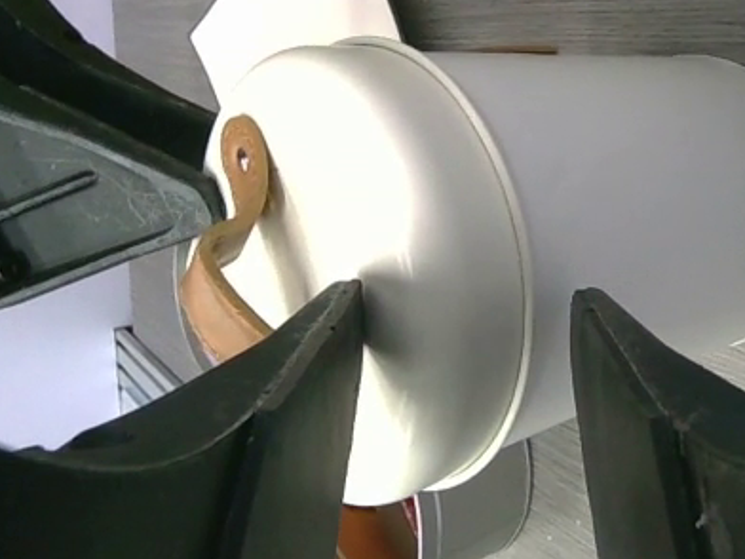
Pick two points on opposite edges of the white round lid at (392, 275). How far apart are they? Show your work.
True size ~ 10.0 cm
Endpoints: (281, 52), (485, 460)
Size in the image = sqrt((485 - 281)**2 + (460 - 52)**2) = 456 px
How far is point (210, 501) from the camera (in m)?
0.064
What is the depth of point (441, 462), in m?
0.153
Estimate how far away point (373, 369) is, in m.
0.147
